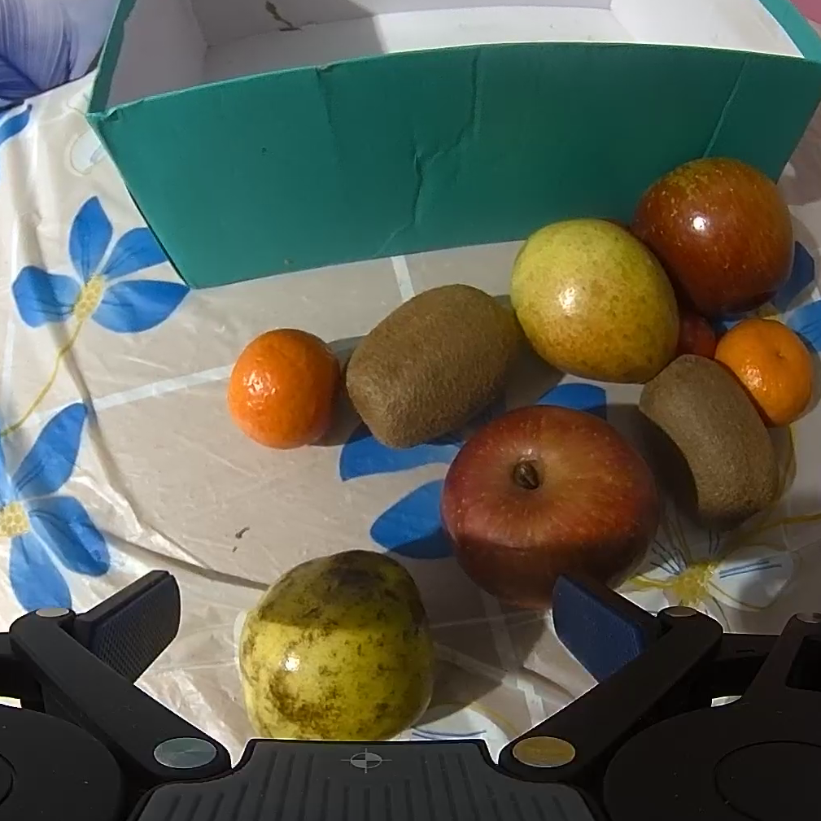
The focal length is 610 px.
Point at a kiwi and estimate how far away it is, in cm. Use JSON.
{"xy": [432, 377], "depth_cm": 20.1}
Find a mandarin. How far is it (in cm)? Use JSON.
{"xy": [286, 389], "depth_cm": 20.1}
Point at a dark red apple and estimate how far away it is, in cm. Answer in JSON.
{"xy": [717, 234], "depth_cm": 18.7}
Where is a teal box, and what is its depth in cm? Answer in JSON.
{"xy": [444, 161], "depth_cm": 20.5}
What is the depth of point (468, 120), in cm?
18.7
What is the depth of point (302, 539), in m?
0.22
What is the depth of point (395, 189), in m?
0.22
